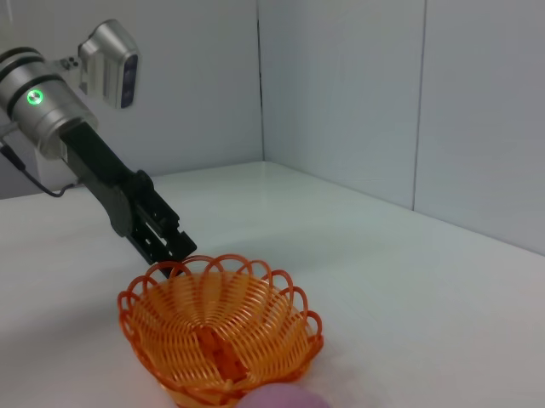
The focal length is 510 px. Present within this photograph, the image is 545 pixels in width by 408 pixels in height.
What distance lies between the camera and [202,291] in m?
0.42

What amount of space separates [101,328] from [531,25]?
0.47 metres

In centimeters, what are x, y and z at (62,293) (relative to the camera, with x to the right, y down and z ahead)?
(-19.9, 8.2, 48.1)

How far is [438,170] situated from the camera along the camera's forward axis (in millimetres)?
626

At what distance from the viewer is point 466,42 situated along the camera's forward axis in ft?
1.83

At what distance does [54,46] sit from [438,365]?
2.314 ft

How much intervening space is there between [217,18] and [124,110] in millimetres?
224

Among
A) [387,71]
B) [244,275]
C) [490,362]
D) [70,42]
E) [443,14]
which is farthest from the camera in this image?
[70,42]

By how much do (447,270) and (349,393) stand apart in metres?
0.22

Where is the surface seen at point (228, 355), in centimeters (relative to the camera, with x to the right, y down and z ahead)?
(-3.5, 10.6, 36.4)

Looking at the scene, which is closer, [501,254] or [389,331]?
[389,331]

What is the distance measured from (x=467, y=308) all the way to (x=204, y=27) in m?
0.66

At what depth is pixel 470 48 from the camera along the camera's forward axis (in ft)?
1.82

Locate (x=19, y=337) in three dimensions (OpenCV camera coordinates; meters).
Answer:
(-0.203, 0.104, 0.409)

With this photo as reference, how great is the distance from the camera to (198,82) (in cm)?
89.9

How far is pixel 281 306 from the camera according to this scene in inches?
15.04

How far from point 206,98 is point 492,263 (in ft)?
1.89

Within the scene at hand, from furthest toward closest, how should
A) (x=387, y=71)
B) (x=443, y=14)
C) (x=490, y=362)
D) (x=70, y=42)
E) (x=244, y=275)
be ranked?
(x=70, y=42) > (x=387, y=71) > (x=443, y=14) > (x=244, y=275) > (x=490, y=362)

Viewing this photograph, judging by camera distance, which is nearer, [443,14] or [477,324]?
[477,324]

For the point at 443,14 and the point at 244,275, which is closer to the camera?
the point at 244,275

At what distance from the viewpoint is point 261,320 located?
15.34 inches

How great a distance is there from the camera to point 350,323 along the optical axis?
16.32 inches

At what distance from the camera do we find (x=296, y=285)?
48.3 centimetres
